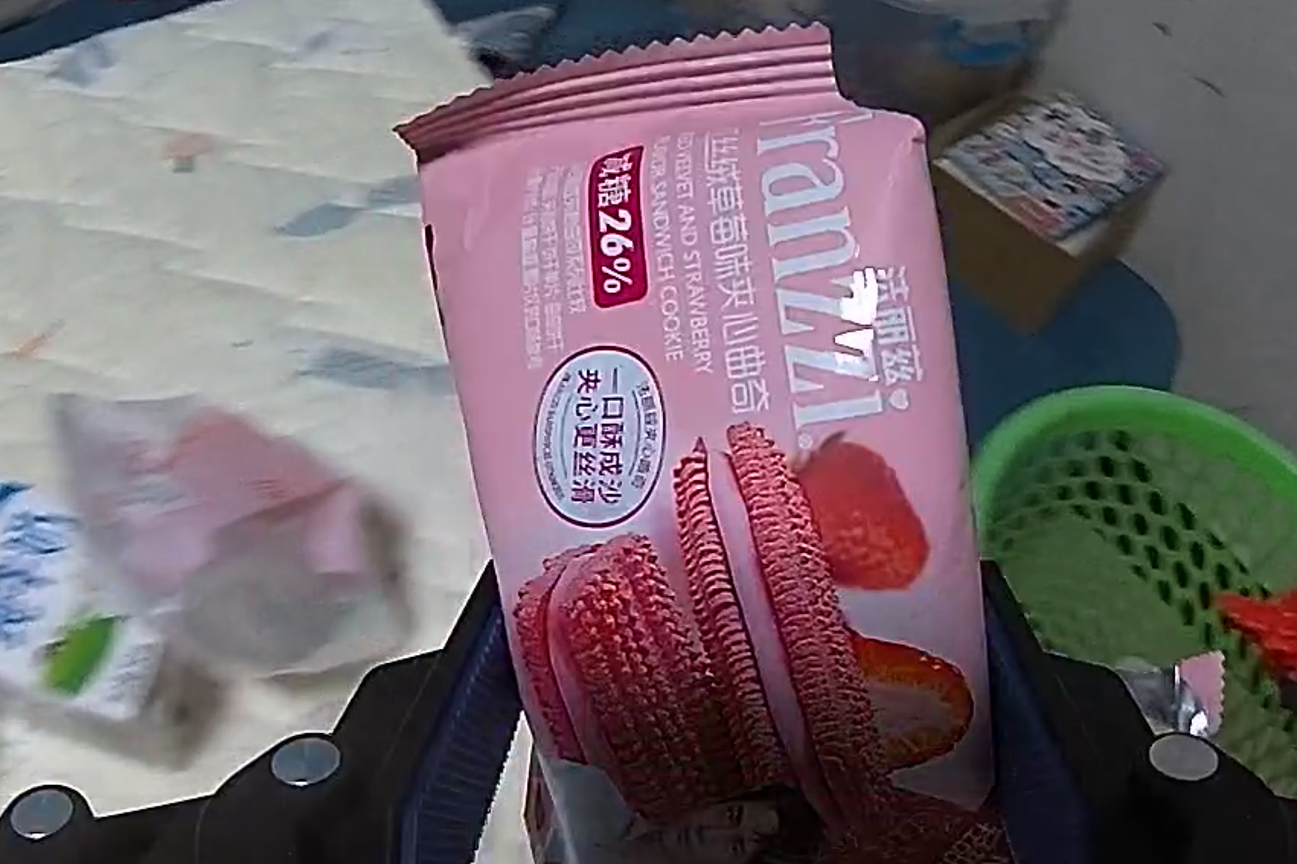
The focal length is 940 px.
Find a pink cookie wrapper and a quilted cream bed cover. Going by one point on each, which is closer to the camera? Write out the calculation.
Pink cookie wrapper: pixel (691, 288), depth ~ 10.3 cm
Quilted cream bed cover: pixel (183, 206), depth ~ 38.7 cm
Depths: 10.3 < 38.7
Closer to the camera: pink cookie wrapper
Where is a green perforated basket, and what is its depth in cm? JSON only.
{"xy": [1122, 508], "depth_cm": 51.8}
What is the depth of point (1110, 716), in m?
0.08
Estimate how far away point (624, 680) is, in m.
0.10
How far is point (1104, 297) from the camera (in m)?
1.01
